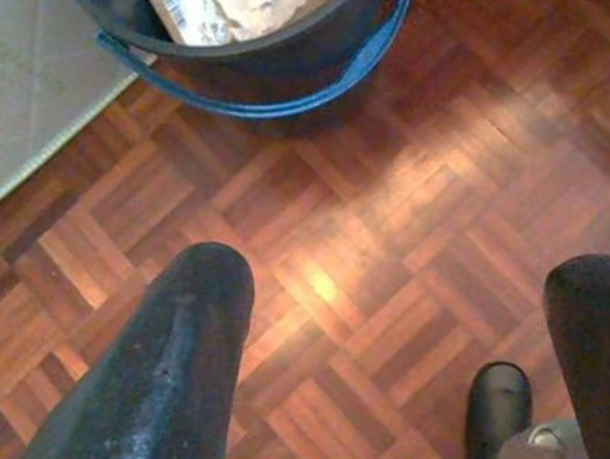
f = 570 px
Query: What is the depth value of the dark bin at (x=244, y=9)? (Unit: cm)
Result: Around 61.4 cm.
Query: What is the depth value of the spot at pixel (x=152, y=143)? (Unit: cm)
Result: Around 73.7 cm.
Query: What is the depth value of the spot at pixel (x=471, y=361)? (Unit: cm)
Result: Around 62.3 cm.
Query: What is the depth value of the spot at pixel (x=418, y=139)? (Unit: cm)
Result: Around 67.5 cm.
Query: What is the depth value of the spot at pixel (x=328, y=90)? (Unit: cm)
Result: Around 52.6 cm.
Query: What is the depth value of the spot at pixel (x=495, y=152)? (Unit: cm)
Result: Around 65.5 cm.
